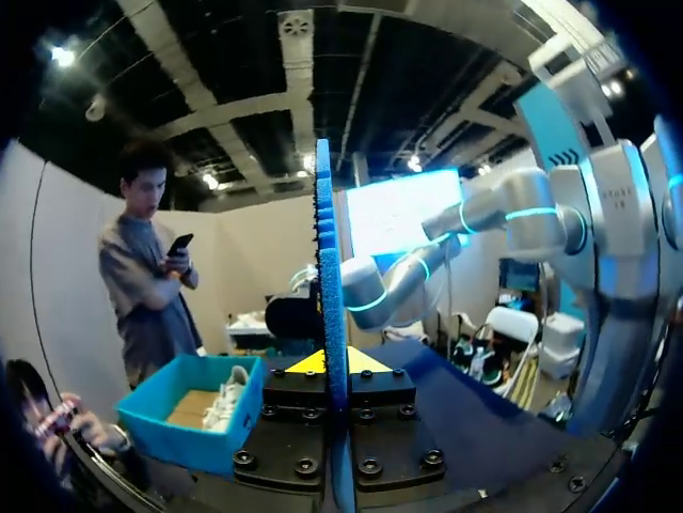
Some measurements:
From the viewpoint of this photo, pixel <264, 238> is 2.409 m away.
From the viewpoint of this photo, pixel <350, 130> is 4.267 m away.
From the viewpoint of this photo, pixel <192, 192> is 5.190 m away.
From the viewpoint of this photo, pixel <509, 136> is 3.935 m away.
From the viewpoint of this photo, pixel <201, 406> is 0.483 m away.
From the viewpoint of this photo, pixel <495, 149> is 4.365 m away.
